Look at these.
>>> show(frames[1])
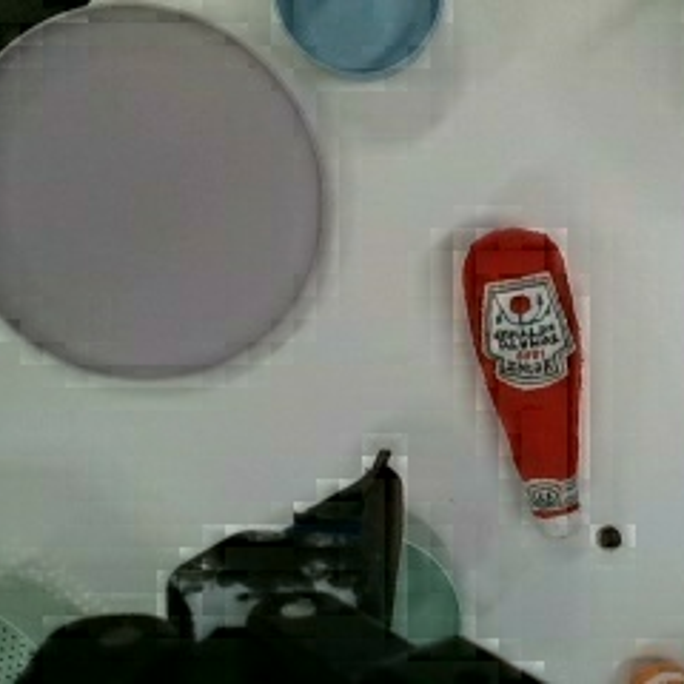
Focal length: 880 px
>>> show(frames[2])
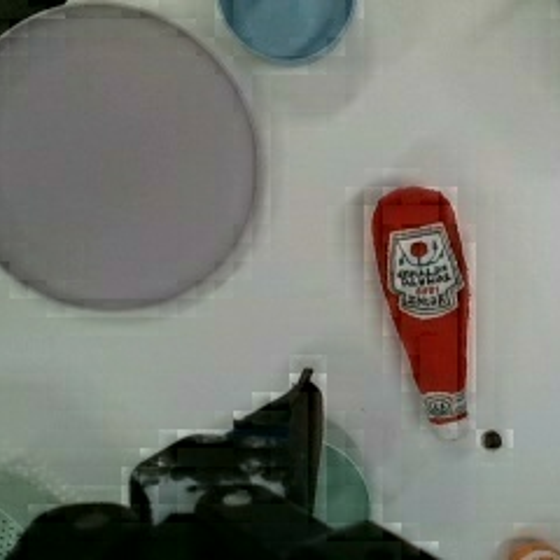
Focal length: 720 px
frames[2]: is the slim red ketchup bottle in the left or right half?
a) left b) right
b
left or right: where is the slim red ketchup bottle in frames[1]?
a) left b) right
b
